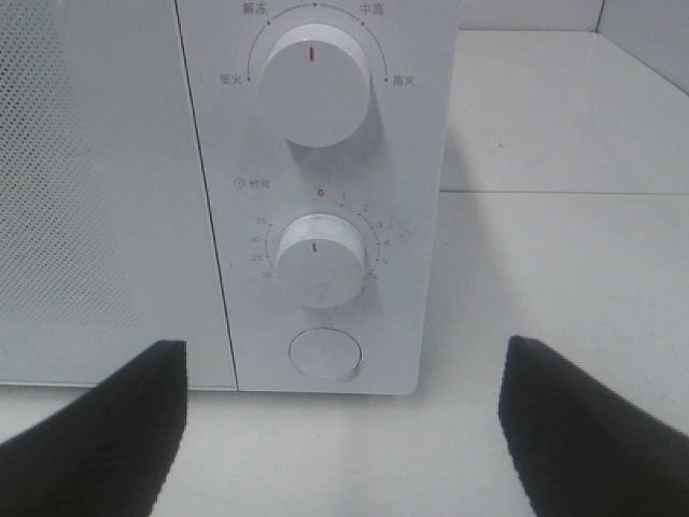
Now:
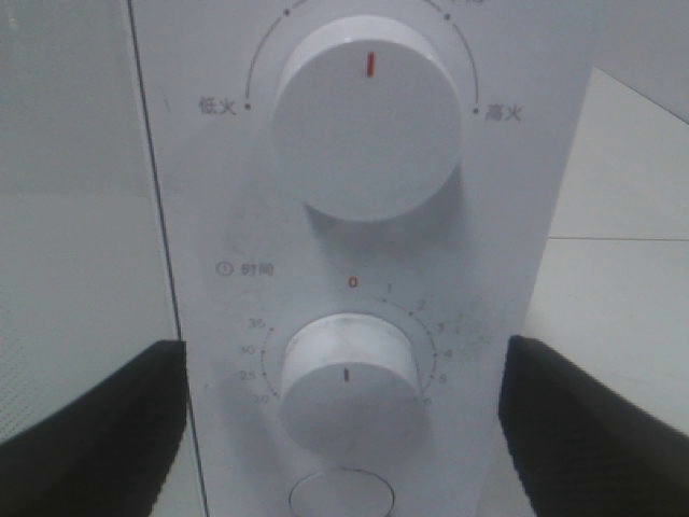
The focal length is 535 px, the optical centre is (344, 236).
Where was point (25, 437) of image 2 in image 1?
on the gripper
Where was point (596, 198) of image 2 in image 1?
[569, 162]
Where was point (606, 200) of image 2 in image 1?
[578, 163]
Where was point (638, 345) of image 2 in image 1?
[575, 279]
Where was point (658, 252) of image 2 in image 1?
[614, 207]
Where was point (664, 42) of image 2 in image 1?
[656, 15]
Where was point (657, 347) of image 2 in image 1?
[591, 281]
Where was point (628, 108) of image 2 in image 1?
[621, 78]
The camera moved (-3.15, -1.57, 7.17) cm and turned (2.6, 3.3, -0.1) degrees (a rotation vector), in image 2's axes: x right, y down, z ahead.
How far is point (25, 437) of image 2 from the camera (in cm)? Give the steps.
In image 1: it moves with the camera, so can't triangulate
Depth ≈ 7.8 cm
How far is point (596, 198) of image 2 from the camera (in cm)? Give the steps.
In image 1: (569, 162)
Lens distortion: small
Without the rotation = (569, 162) rotated by (-2.6, -3.3, 0.1) degrees = (533, 188)
Shift in x = 533 - 596 = -63 px
Pixels from centre = 533 - 344 = 189 px
Depth = (focal length · move right - pixels from centre · move ahead) / shift = (535 · (-3.15) - 189 · 7.17) / (-63) = (-1685.25 - 1355.13) / (-63) = -3040.38 / (-63) = 48.3 cm
